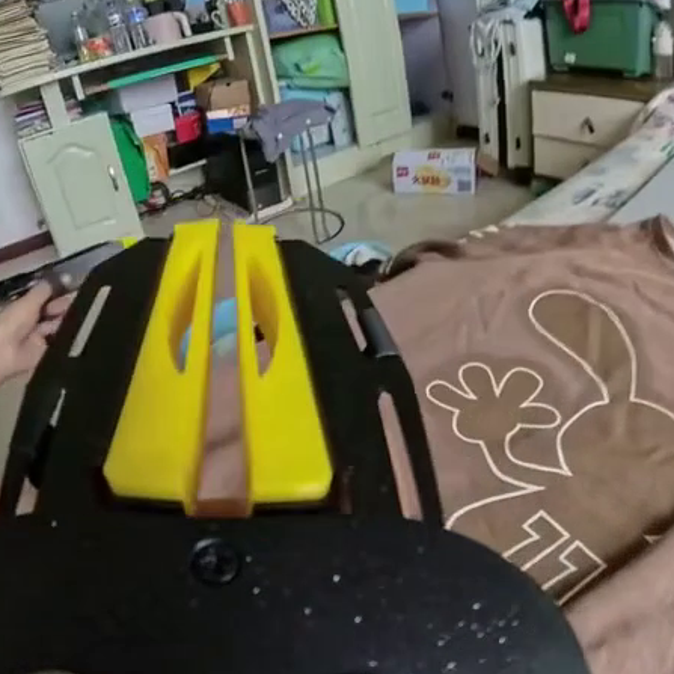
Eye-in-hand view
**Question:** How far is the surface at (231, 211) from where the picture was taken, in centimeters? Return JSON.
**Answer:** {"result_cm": 232.4}

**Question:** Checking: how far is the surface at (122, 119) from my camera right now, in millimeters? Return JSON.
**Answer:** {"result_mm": 1965}

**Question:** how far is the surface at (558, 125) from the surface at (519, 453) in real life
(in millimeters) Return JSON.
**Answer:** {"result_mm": 1947}

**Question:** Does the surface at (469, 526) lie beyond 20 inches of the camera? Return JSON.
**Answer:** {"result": false}

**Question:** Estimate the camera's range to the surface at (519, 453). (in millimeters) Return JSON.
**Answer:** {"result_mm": 363}

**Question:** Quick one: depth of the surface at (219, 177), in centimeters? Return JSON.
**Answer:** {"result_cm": 244.2}

